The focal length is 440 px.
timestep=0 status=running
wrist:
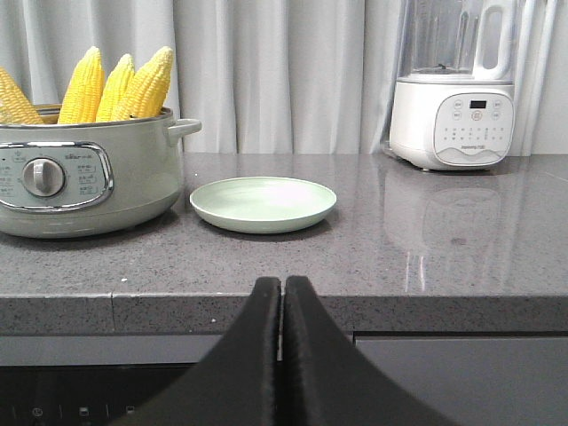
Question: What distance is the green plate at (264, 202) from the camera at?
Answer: 0.624 metres.

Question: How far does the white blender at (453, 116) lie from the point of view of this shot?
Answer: 0.778 metres.

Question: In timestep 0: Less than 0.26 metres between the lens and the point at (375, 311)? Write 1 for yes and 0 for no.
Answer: 0

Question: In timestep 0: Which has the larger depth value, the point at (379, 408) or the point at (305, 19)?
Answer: The point at (305, 19).

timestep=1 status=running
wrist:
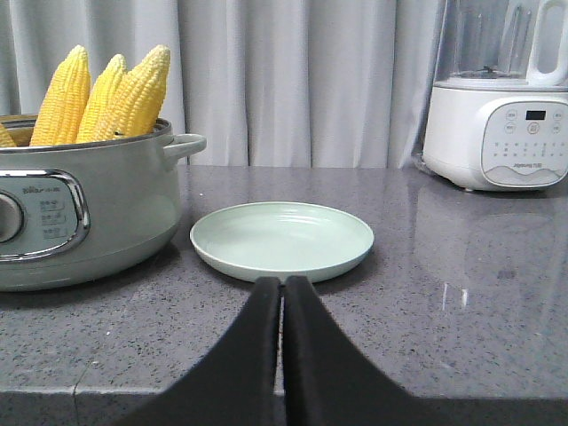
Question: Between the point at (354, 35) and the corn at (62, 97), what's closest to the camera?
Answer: The corn at (62, 97).

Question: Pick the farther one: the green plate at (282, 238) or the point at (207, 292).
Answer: The green plate at (282, 238).

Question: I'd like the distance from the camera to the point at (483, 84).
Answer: 0.675 metres.

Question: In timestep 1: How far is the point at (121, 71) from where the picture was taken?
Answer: 0.521 metres.

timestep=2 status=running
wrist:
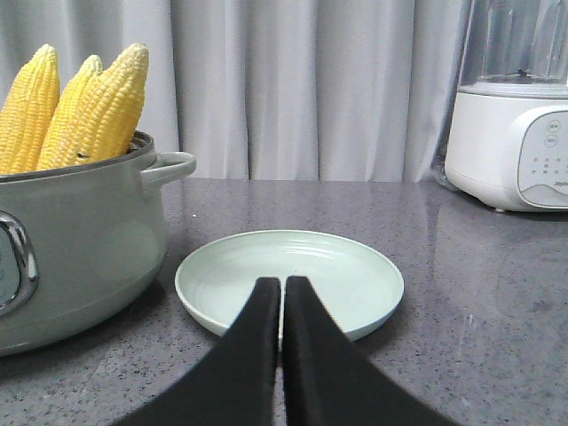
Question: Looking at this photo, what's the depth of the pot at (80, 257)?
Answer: 0.298 metres.

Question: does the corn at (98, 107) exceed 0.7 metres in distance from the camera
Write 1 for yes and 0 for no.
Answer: 0

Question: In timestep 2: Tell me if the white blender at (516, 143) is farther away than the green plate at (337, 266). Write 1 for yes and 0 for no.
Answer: 1

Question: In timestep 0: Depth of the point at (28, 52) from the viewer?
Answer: 0.912 metres.

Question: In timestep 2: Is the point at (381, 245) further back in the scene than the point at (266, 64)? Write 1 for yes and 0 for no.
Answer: 0

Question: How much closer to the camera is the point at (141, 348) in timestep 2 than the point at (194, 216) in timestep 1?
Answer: 0.263 metres.

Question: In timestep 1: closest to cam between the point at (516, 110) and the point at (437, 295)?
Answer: The point at (437, 295).

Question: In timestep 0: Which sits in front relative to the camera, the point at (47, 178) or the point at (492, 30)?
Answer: The point at (47, 178).

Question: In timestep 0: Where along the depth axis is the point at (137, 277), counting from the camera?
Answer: 0.423 metres.

